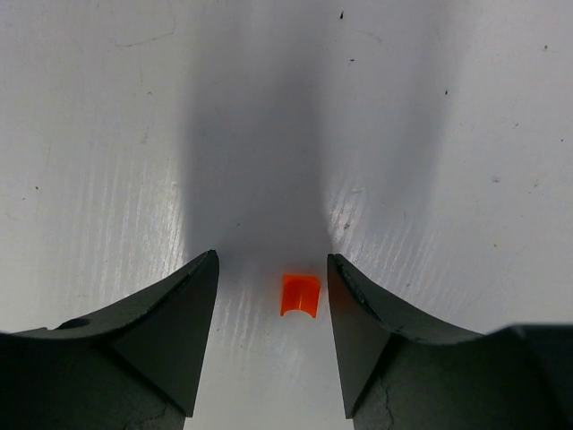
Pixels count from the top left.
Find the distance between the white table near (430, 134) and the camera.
14.3 centimeters
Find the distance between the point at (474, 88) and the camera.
13.9 centimeters
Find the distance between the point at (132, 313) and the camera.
8.1 centimeters
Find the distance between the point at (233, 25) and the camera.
12.7 centimeters
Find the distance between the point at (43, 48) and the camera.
12.6 centimeters
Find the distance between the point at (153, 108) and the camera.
13.3 centimeters
